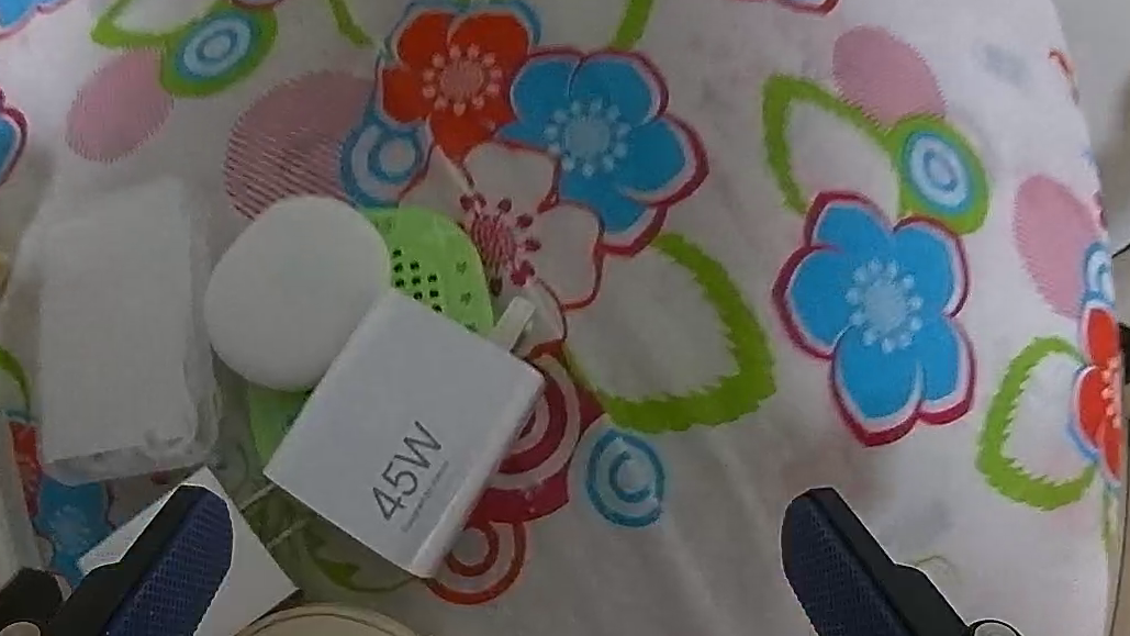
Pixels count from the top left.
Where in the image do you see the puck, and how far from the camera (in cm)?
292,288, 17.6 cm

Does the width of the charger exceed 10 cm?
no

